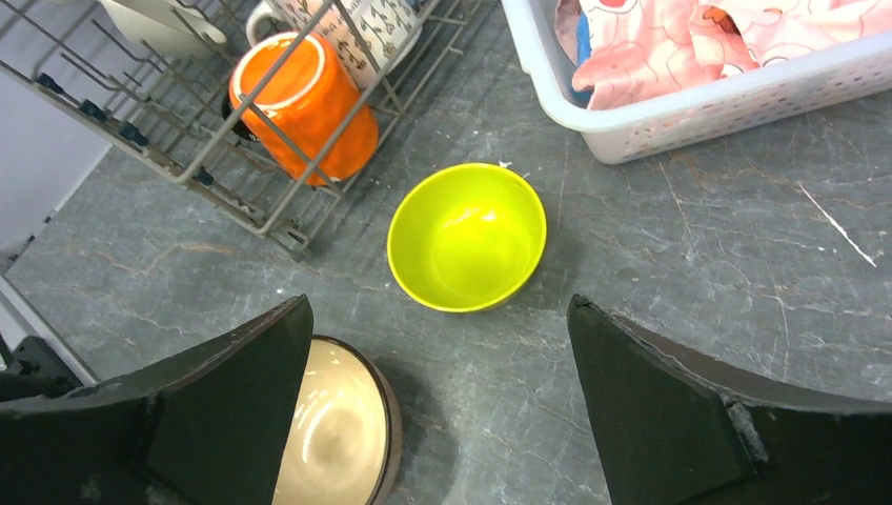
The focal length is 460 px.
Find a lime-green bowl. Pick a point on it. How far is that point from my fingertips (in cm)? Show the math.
Where the fingertips would meet: pixel (438, 305), depth ≈ 15.0 cm
Lime-green bowl: pixel (469, 230), depth ≈ 36.3 cm
Ahead = object depth − fingertip depth = 36.3 − 15.0 = 21.3 cm
Right of the fingertips ≈ 2.2 cm
Down from the fingertips ≈ -3.5 cm
Total distance = √(ahead² + right² + down²) = √(21.3² + 2.2² + (-3.5)²) = 21.7 cm
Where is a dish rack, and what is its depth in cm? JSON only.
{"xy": [149, 102], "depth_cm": 56.7}
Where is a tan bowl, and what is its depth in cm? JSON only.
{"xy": [342, 455], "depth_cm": 32.2}
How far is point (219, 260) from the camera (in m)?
0.445
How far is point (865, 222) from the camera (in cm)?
28.9
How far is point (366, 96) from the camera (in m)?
0.341
